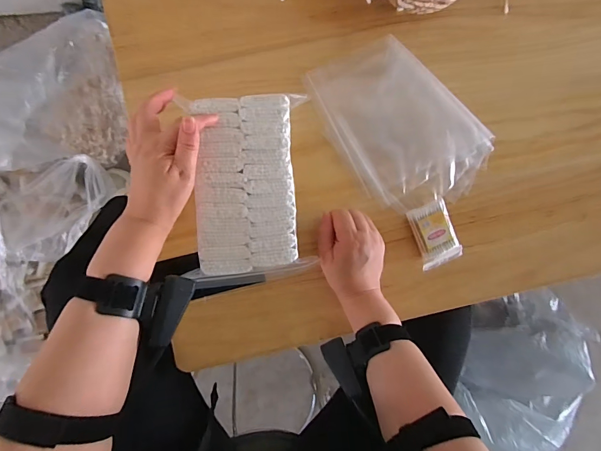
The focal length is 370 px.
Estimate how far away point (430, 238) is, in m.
0.53
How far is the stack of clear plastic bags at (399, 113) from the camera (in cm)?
51.8
